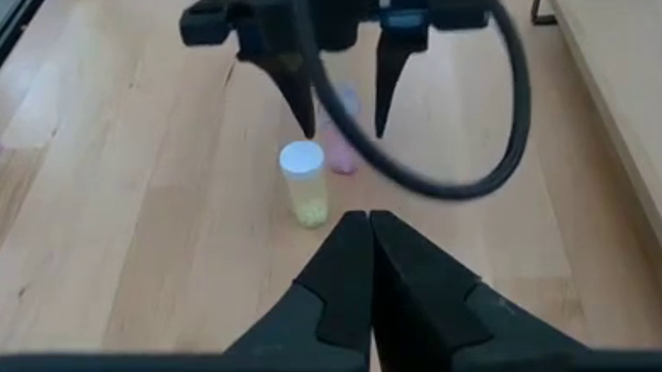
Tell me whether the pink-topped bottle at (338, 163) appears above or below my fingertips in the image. Above.
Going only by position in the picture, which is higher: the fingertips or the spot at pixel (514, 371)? The fingertips.
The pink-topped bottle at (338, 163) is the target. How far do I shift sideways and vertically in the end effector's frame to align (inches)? 0.3 inches right, 4.0 inches down.
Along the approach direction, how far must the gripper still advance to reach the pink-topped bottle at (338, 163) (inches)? 10.8 inches.
